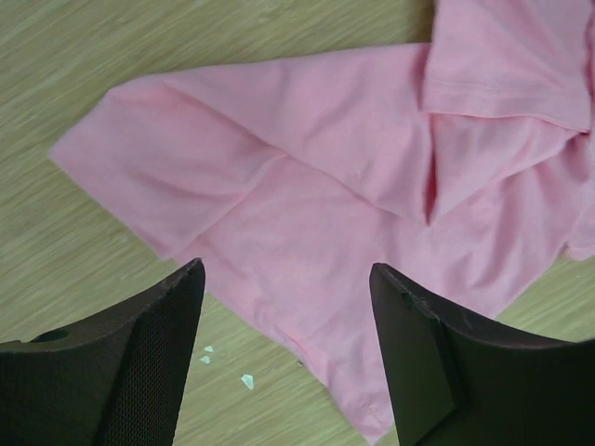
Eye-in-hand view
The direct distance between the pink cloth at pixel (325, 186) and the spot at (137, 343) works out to 20.5 cm.
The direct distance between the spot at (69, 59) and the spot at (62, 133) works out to 4.8 cm.
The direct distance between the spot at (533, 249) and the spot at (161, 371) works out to 27.4 cm.
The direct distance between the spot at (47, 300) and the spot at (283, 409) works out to 21.1 cm.
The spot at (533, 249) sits 27.0 cm from the camera.
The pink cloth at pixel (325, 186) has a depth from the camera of 27.2 cm.
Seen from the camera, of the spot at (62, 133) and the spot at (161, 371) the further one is the spot at (62, 133).
